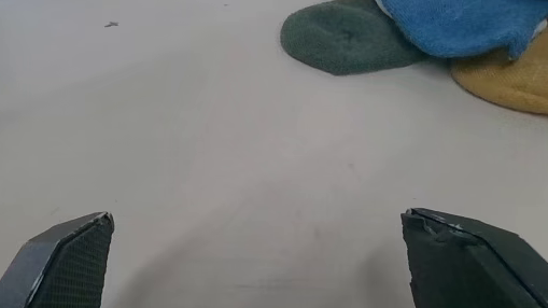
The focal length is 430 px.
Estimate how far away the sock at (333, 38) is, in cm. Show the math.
Real size ≈ 6.3 cm
Edges: (282, 46), (397, 29)
Apparent size = √((397 − 282)² + (46 − 29)²) = 116 px
Distance from the camera = focal length × real size / apparent size = 430 × 6.3 / 116 = 23.4 cm
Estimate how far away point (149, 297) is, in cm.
13.1
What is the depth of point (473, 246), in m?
0.07
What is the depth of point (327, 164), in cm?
17.0
